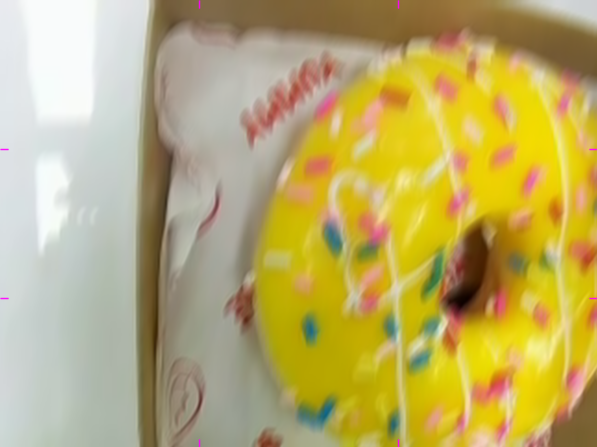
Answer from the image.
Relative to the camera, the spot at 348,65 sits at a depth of 14.3cm.
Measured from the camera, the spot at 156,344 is 13.1cm away.
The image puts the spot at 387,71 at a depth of 12.4cm.
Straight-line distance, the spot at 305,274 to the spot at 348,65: 5.1cm.
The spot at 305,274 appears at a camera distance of 11.9cm.
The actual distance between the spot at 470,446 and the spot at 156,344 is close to 7.0cm.
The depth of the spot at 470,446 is 13.5cm.
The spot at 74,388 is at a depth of 13.7cm.
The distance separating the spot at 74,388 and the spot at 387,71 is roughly 9.3cm.
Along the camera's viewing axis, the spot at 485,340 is 13.3cm out.
